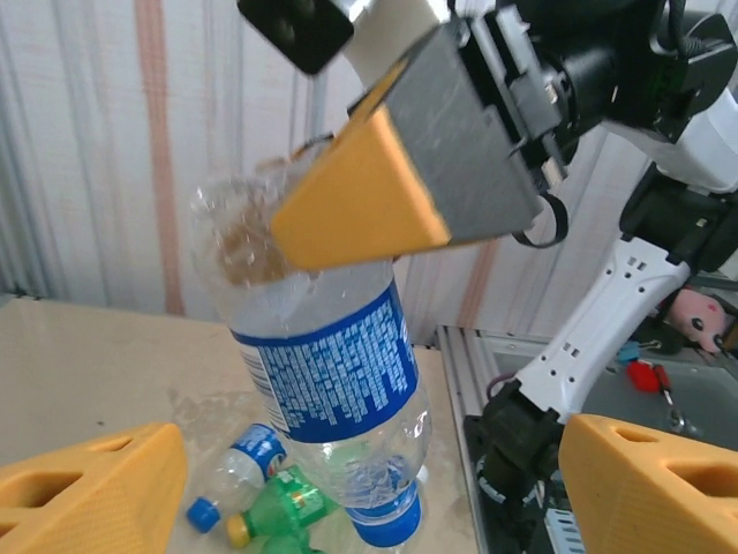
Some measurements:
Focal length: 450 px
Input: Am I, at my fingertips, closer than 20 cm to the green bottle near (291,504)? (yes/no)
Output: No
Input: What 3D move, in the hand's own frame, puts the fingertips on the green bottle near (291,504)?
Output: 7.5 cm to the left; 32.4 cm down; 22.5 cm forward
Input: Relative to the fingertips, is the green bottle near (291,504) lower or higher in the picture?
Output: Lower
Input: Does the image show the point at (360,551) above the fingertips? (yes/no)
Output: No
